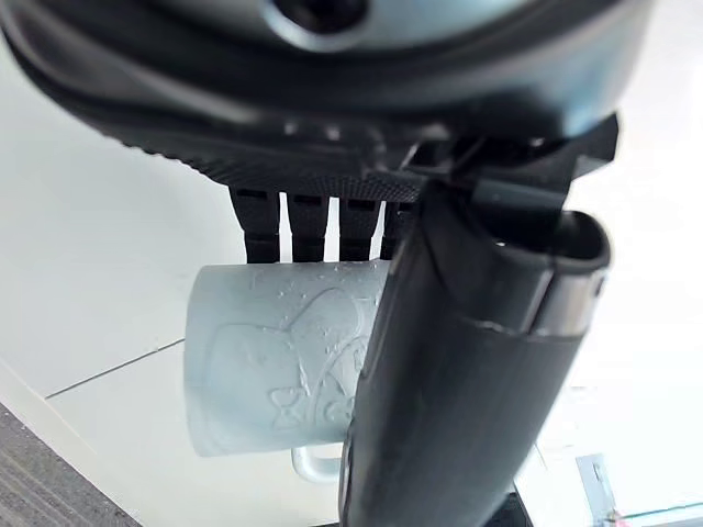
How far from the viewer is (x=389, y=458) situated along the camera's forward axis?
0.062 m

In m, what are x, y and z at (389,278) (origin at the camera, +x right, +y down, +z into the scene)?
(0.005, 0.000, 0.067)

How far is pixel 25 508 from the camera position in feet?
1.682

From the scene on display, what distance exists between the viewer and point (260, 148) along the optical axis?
0.049m

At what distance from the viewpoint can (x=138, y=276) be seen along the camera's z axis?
1.318 ft

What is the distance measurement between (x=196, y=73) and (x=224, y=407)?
0.084 metres

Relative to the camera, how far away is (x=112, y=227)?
1.232 ft

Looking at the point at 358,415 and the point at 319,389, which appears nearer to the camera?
the point at 358,415

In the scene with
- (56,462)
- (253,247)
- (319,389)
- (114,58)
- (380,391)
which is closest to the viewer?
(114,58)

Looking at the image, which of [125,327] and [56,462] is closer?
[125,327]

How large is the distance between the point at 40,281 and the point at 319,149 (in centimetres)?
56.8

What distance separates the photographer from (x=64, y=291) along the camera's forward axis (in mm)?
432

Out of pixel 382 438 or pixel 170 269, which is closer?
pixel 382 438

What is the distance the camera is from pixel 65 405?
55.6cm

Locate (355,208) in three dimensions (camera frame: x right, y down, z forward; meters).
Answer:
(-0.004, -0.023, 0.112)

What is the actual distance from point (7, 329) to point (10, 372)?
0.349 ft

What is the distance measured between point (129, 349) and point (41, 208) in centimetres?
20.5

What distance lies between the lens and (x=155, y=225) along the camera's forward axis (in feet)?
1.197

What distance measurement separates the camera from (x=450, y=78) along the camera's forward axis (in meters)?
0.041

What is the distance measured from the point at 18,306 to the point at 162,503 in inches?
18.33

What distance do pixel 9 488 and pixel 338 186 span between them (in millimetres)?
784

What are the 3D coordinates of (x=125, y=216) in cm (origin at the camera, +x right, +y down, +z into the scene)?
(-26.4, -6.6, 36.5)

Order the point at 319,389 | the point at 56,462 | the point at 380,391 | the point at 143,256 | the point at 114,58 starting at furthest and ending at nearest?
the point at 56,462, the point at 143,256, the point at 319,389, the point at 380,391, the point at 114,58
